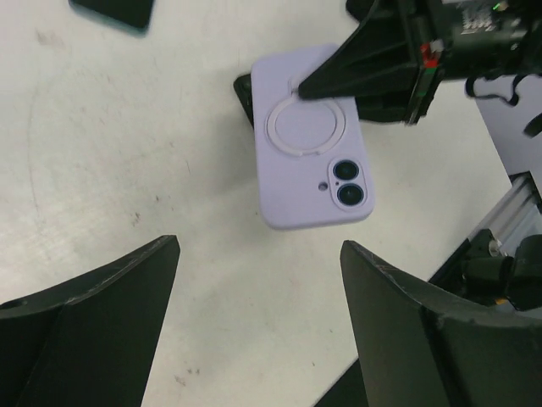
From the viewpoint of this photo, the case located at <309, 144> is 9in away.
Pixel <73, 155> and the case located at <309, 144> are 8in apart.
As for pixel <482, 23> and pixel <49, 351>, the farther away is pixel <482, 23>.
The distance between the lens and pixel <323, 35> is 18in.
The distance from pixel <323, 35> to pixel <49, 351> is 19in.
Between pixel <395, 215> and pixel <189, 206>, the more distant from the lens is pixel <395, 215>.
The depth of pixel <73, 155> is 11in.
